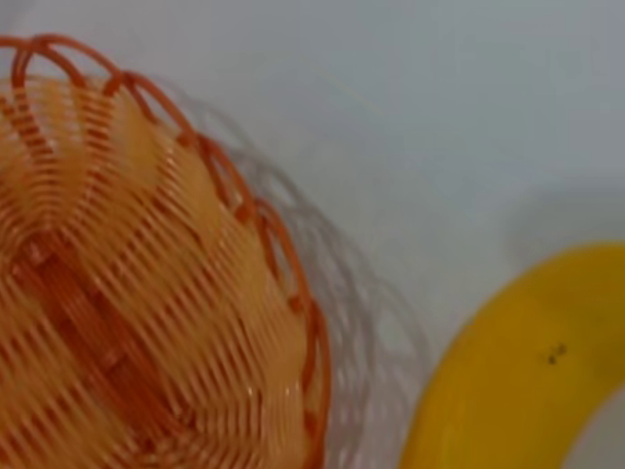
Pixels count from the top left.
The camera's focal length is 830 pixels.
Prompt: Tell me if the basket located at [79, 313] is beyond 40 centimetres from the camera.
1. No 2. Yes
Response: 1

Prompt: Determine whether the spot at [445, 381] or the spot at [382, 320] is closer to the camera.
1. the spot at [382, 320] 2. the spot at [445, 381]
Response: 2

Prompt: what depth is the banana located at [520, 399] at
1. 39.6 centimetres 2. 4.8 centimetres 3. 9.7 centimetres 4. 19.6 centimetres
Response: 4

